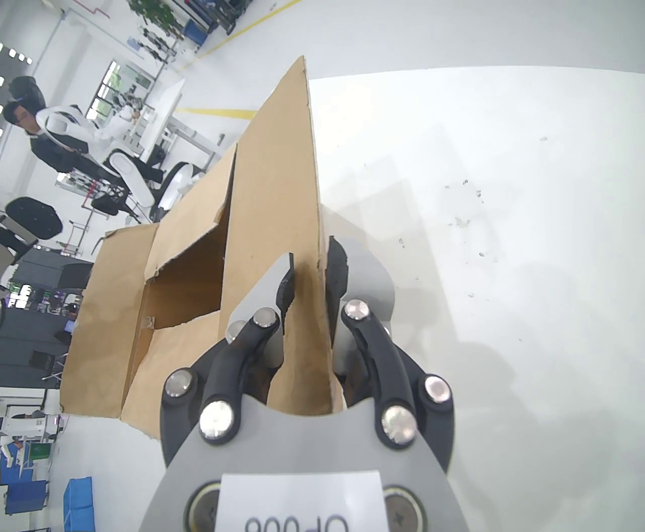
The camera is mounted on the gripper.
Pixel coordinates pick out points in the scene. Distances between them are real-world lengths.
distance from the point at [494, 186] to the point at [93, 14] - 717.5cm
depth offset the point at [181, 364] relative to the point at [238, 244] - 4.6cm
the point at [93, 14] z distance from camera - 388.6cm
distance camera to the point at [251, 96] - 235.7cm
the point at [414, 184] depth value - 28.4cm
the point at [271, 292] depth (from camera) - 9.7cm
